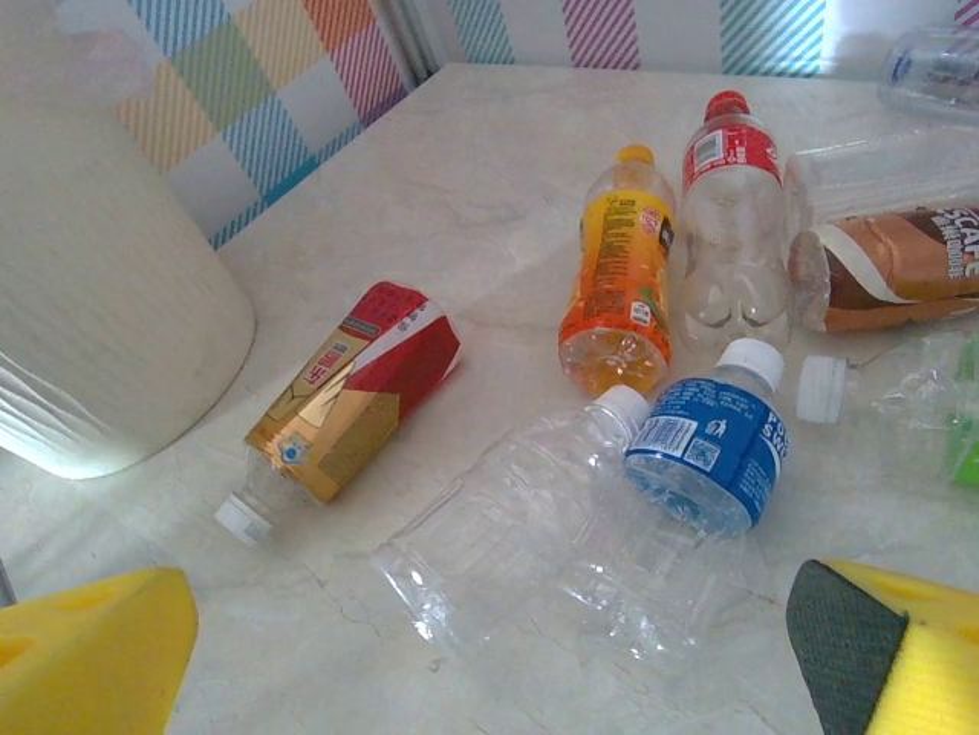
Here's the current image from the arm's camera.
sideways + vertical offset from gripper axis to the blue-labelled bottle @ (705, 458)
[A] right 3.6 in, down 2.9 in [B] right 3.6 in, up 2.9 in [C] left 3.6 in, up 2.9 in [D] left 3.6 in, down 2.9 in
[A] right 3.6 in, down 2.9 in
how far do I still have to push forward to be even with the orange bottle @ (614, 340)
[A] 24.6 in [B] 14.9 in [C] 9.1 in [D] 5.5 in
[C] 9.1 in
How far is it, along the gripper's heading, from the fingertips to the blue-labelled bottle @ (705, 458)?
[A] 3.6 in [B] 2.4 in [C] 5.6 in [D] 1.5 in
[C] 5.6 in
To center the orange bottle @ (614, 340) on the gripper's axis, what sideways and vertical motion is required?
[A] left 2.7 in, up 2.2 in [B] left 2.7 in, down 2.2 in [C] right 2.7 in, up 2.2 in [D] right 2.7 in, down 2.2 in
[D] right 2.7 in, down 2.2 in
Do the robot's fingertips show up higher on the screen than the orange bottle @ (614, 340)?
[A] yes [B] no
[B] no
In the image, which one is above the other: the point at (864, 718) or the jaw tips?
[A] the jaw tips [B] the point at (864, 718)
[A] the jaw tips
